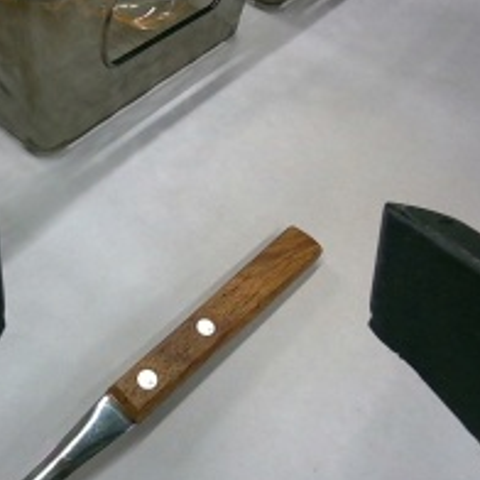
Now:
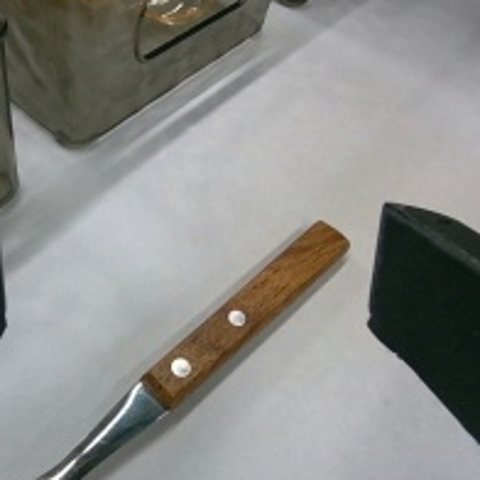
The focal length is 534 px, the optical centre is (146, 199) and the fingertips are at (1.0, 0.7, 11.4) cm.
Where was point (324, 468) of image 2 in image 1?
out of view
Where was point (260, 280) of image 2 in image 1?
[231, 287]
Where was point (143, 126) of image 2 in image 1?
[114, 132]
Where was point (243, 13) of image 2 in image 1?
[216, 16]
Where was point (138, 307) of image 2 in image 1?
[106, 317]
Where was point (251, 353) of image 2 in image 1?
[220, 363]
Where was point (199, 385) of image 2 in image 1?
[166, 397]
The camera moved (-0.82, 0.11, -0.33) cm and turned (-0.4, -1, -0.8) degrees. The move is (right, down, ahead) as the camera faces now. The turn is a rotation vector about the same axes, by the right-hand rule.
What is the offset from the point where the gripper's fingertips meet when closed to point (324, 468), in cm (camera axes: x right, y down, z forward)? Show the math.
In image 1: out of view, so can't triangulate
Depth ≈ 16.0 cm
Right of the camera ≈ 5.4 cm
Down from the camera ≈ 8.2 cm
From the fingertips = (right, down, depth) - fingertips = (5.4, 8.2, 16.0) - (1.0, 0.7, 11.4) = (4.4, 7.5, 4.6) cm
Would closing now pinch that exact spot? no
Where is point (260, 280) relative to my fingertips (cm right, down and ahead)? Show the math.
In image 1: (231, 287)
Lens distortion: small
With the camera's turn undone = (231, 287) rotated by (0.4, 1, 0.8) degrees = (239, 285)
Shift in x = 239 - 260 = -21 px
Pixels from centre = 239 - 146 = 93 px
Depth = (focal length * move right - pixels from centre * move ahead) / shift = (534 * (-0.82) - 93 * (-0.33)) / (-21) = (-437.88 - (-30.69)) / (-21) = -407.19 / (-21) = 19.4 cm
Right of the camera = (x - centre x) * depth / focal length = (260 - 146) * 19.4 / 534 = 4.1 cm
Down from the camera = (y - centre y) * depth / focal length = (280 - 199) * 19.4 / 534 = 2.9 cm
From the fingertips = (right, down, depth) - fingertips = (4.1, 2.9, 19.4) - (1.0, 0.7, 11.4) = (3.1, 2.2, 8.0) cm
Would closing now pinch that exact spot? no
